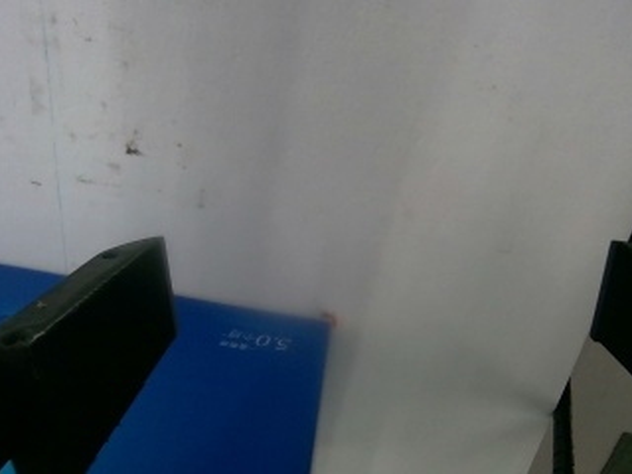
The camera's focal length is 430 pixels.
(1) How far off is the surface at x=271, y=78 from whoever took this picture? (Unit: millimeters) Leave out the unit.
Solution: 200
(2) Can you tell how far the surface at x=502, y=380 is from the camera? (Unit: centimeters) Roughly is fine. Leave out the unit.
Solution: 25
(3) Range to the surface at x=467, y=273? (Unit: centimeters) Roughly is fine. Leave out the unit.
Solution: 23
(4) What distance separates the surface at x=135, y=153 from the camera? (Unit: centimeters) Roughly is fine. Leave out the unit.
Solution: 22
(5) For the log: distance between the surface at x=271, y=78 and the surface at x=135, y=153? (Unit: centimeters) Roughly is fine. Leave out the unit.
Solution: 8
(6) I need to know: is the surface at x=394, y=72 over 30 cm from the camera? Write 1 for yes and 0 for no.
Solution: 0
